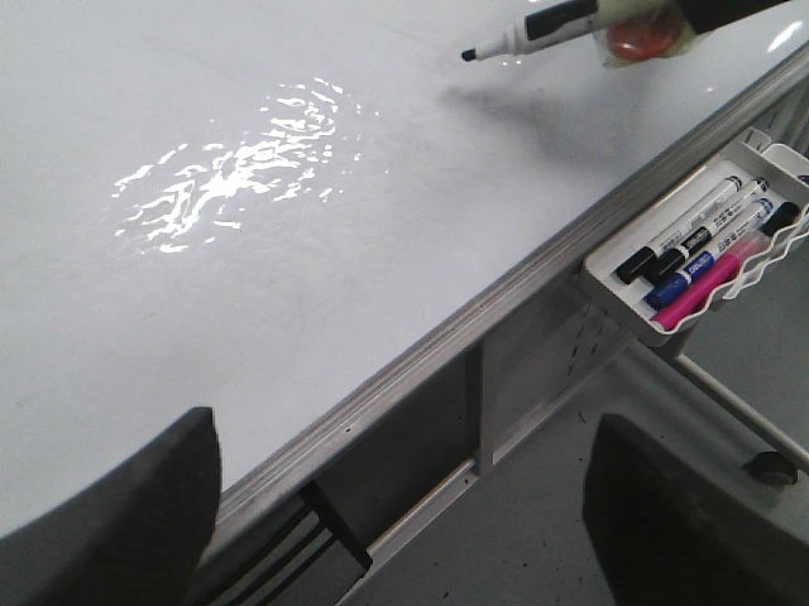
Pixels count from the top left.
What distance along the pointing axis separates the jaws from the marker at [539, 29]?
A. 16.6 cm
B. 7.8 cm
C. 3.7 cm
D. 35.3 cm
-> A
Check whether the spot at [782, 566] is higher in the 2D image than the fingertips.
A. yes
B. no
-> B
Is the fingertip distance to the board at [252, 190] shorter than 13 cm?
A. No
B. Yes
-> A
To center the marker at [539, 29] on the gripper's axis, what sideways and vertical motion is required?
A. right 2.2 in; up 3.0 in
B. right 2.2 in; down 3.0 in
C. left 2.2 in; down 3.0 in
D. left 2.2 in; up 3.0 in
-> A
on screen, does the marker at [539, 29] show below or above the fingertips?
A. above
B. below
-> A
